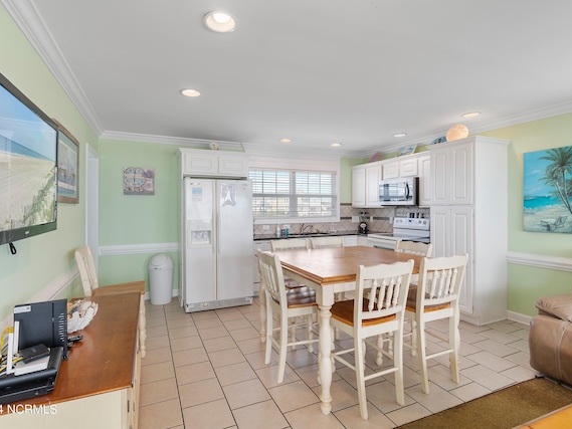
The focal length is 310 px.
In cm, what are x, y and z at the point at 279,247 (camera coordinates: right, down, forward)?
(-7, 38, 360)

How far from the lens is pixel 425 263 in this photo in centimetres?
217

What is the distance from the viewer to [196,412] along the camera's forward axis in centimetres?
212

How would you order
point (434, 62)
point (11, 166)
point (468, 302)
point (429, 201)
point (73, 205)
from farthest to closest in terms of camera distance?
1. point (429, 201)
2. point (468, 302)
3. point (73, 205)
4. point (434, 62)
5. point (11, 166)

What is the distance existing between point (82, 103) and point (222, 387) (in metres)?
2.87

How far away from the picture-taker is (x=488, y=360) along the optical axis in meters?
2.77

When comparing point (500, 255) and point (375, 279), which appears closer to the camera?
point (375, 279)

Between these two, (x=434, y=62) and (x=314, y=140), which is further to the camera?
(x=314, y=140)

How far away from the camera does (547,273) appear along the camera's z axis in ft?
11.1

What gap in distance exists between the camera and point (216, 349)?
3078mm

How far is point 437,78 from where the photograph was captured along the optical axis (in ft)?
8.46

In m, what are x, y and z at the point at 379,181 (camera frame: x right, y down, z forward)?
(1.60, -0.57, 5.35)

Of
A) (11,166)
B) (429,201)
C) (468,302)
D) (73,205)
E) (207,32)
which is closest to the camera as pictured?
(11,166)

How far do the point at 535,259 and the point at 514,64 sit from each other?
224 centimetres

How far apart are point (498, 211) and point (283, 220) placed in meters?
3.13

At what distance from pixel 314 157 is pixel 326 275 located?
3.87 metres

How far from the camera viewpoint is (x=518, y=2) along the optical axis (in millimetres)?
1632

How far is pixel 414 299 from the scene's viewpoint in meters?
2.55

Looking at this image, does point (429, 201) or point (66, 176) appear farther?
point (429, 201)

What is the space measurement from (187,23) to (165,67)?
0.66 m

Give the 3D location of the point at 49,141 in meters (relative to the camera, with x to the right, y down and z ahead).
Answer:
(-1.34, -0.42, 1.80)

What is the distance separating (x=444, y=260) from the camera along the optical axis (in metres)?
2.22

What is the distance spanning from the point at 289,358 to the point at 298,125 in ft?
8.87
